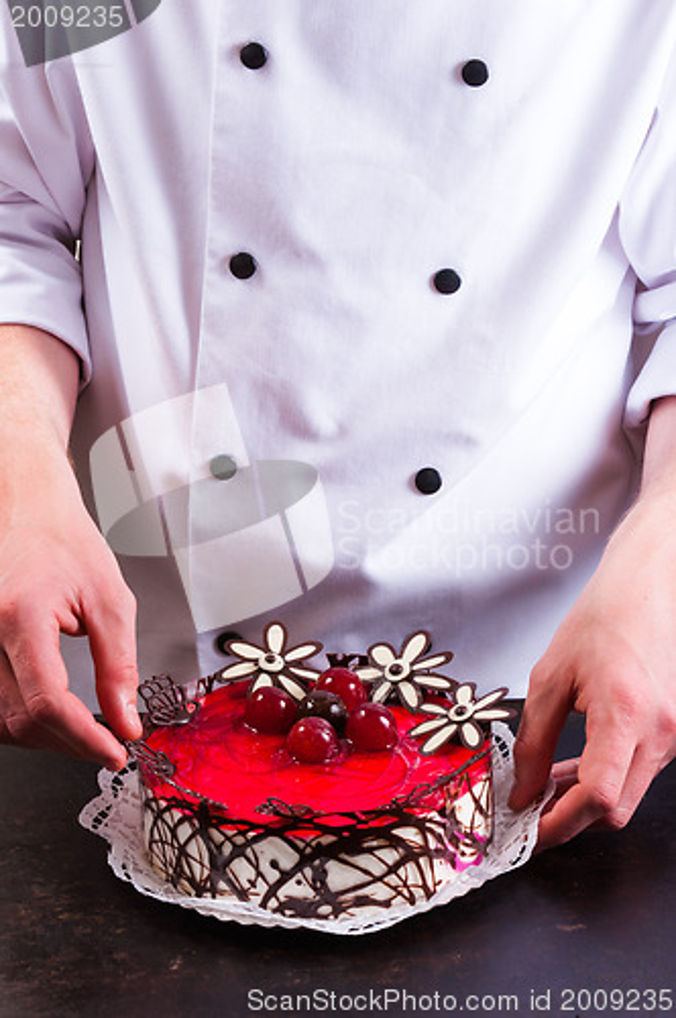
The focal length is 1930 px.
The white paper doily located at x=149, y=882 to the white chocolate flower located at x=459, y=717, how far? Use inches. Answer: about 8.3 inches
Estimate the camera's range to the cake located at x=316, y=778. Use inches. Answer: about 44.9 inches
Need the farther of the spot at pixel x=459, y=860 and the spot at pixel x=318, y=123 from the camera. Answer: the spot at pixel x=318, y=123
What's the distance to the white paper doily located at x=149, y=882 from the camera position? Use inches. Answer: about 44.0 inches
